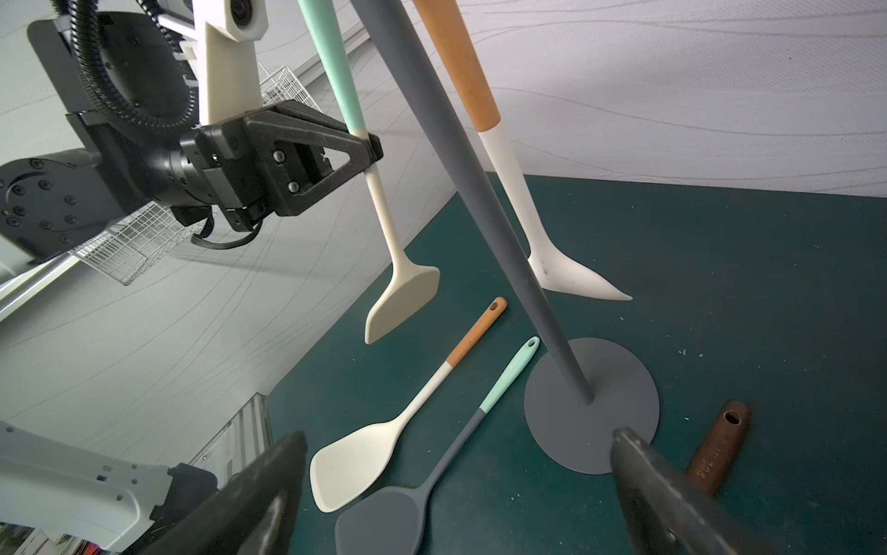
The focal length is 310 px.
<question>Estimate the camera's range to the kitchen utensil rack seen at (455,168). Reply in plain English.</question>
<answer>It's about 0.173 m away.</answer>
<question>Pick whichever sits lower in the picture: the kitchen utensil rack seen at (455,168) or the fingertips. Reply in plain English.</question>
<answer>The fingertips are lower in the picture.</answer>
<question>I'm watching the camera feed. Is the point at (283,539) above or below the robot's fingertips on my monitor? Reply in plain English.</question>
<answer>The point at (283,539) appears below the robot's fingertips in the image.</answer>
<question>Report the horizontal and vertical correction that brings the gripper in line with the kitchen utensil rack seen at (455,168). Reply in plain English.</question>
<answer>The offset is 0.000 m to the left and 0.058 m up.</answer>
